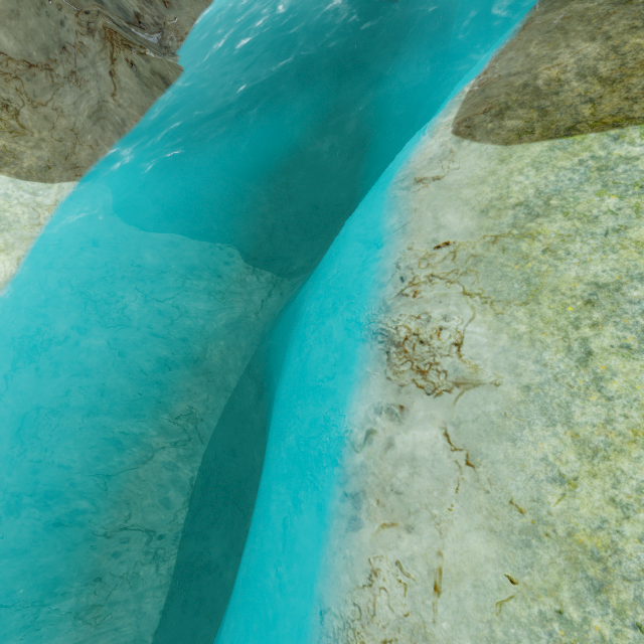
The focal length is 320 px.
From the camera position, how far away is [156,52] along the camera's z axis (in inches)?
504

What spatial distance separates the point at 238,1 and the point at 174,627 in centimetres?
2447

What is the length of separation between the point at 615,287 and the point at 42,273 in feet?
49.3

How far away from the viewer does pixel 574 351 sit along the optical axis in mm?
3992

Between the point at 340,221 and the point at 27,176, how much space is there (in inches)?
463

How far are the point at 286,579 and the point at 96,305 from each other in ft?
34.5

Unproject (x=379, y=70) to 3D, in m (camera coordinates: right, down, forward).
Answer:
(2.51, -10.87, 13.95)

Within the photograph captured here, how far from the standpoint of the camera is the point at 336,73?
15172 millimetres

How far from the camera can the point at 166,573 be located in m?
11.0

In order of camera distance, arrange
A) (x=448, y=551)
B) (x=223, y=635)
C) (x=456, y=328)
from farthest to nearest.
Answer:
(x=223, y=635) → (x=456, y=328) → (x=448, y=551)

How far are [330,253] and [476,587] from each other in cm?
658

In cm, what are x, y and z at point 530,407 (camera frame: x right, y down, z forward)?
(255, 104, 393)

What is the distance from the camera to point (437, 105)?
10125 mm

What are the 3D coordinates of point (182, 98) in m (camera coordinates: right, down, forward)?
(-5.50, -8.83, 12.70)

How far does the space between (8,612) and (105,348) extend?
7725 millimetres

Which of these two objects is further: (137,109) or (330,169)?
(330,169)

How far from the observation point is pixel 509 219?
5027mm

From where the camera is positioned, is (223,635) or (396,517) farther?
(223,635)

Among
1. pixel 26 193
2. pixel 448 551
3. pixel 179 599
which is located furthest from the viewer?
pixel 26 193

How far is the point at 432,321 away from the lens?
4.92m

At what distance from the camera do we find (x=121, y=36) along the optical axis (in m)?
11.7

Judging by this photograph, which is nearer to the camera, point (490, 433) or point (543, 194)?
point (490, 433)

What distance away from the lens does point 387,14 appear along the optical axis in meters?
14.6
